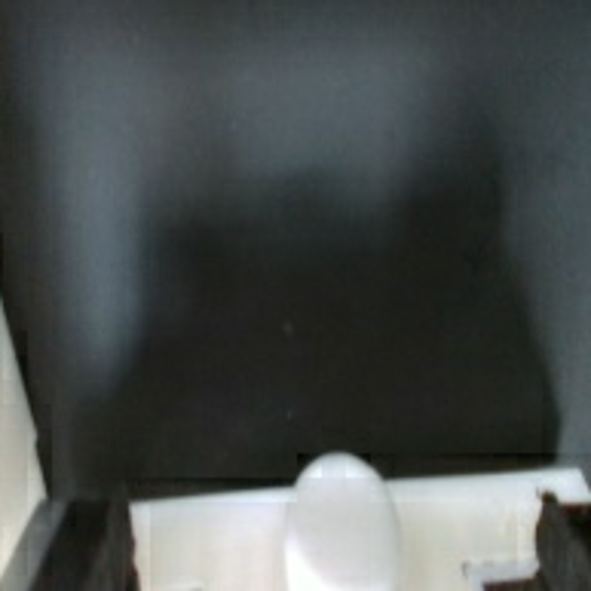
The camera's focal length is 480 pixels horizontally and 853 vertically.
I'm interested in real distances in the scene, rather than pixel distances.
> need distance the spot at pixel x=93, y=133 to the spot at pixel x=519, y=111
The distance is about 77 mm.
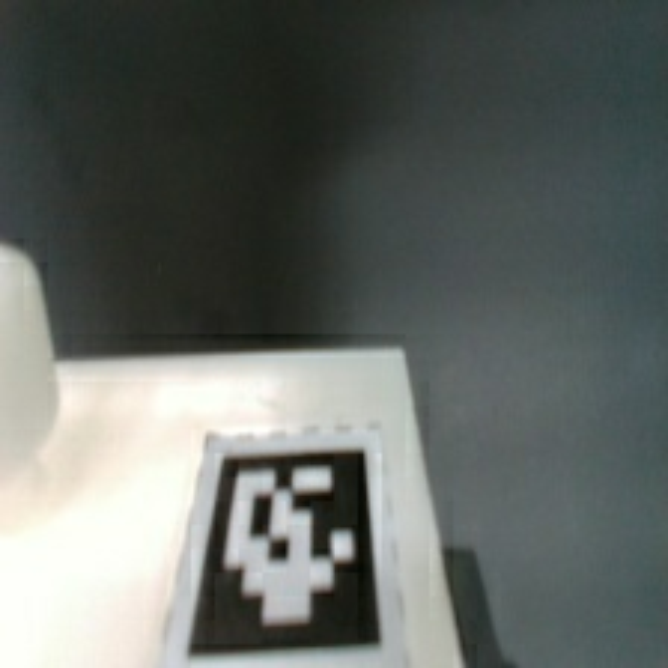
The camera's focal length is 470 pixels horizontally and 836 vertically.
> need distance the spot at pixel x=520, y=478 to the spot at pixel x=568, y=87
The distance is about 65 mm.
